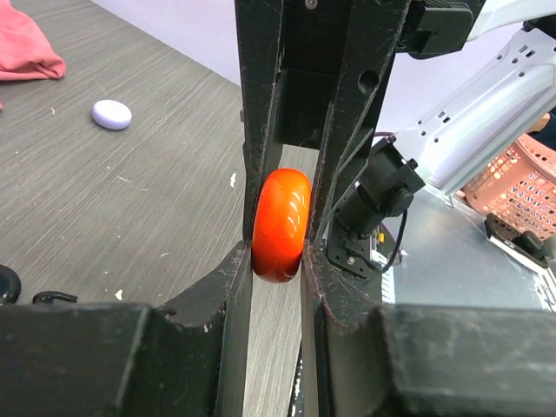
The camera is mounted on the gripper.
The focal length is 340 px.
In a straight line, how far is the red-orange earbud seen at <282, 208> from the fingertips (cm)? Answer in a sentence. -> The distance from the fingertips to the red-orange earbud seen at <282, 208> is 3.0 centimeters.
